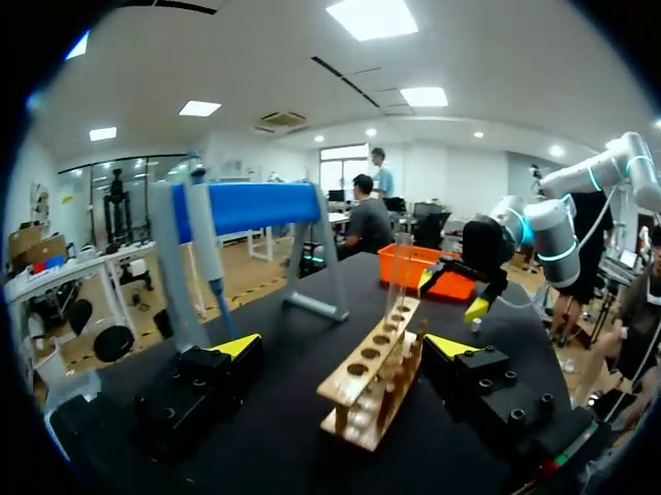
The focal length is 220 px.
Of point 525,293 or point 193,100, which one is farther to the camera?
point 193,100

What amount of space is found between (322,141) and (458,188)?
364.8 cm

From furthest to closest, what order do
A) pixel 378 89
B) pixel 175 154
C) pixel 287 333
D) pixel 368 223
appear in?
pixel 175 154
pixel 378 89
pixel 368 223
pixel 287 333

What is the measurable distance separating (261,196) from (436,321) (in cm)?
41.7

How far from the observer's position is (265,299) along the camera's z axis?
0.51 meters

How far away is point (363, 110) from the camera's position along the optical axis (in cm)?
329.5

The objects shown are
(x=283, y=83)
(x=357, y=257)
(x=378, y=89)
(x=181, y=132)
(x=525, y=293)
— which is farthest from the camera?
(x=181, y=132)

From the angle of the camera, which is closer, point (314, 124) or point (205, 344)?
point (205, 344)

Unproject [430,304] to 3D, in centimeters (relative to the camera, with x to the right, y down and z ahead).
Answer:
(22.0, 11.6, 50.7)

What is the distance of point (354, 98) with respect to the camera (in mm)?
2763

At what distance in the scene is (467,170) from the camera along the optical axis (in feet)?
14.03

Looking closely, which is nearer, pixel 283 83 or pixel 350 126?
pixel 283 83

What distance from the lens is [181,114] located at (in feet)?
7.82

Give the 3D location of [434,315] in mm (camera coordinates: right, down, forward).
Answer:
(212, 130, 459)

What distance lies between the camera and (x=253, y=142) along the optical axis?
4402 millimetres

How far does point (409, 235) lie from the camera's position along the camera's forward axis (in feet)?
0.75

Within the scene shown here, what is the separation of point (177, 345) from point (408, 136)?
5362mm

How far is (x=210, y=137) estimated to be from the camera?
3508 mm

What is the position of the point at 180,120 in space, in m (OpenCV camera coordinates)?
(-2.938, -2.524, 2.564)

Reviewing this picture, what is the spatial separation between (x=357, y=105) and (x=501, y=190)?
375.1 centimetres

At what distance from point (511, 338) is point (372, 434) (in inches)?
14.47

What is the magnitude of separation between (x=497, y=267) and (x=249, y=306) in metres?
0.52

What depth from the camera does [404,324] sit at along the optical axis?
0.28 m
